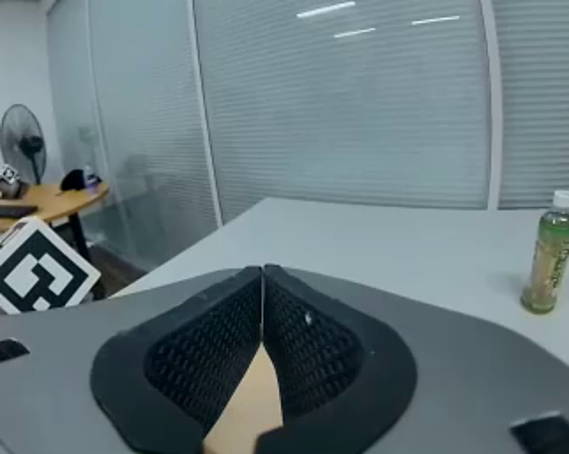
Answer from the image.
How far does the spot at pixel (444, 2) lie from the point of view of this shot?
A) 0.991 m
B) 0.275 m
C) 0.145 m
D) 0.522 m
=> D
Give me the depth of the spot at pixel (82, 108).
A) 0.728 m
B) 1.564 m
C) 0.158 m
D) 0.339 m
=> B
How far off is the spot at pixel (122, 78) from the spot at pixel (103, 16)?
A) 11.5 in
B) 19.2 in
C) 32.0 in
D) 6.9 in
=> B
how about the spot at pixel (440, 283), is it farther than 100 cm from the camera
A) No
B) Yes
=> A
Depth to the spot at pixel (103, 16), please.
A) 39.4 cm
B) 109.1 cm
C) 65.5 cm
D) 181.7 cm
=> B
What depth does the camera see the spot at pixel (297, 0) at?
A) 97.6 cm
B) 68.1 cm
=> B
